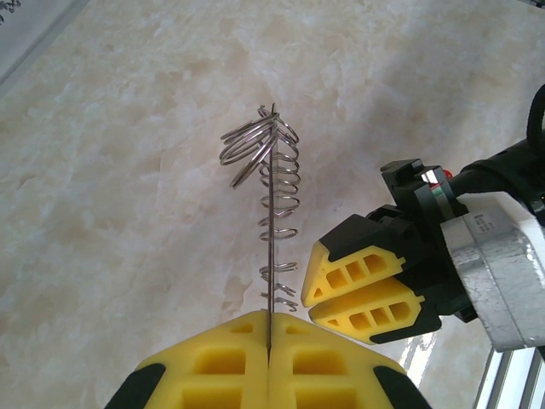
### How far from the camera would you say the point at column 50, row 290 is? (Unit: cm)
38.8

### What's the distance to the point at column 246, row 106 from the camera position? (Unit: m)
0.460

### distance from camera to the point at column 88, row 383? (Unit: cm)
35.7

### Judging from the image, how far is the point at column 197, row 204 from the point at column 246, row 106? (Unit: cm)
15.4

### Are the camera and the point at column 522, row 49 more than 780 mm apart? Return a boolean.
False

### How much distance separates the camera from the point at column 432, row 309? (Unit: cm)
17.7

